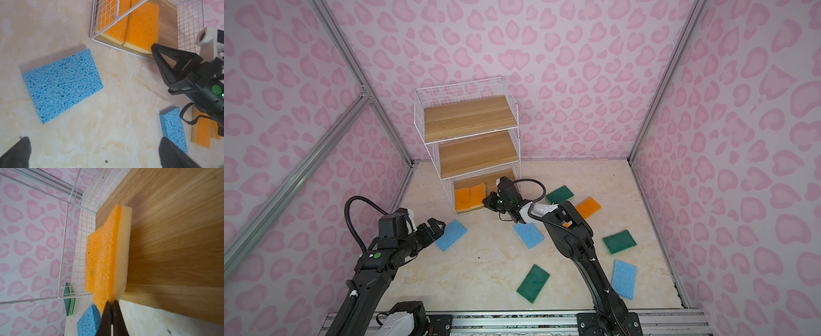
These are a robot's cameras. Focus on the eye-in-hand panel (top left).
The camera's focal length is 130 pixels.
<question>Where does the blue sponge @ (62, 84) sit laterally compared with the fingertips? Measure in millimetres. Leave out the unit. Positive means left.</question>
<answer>49</answer>
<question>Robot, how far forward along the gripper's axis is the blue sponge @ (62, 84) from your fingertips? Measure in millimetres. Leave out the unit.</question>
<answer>122</answer>
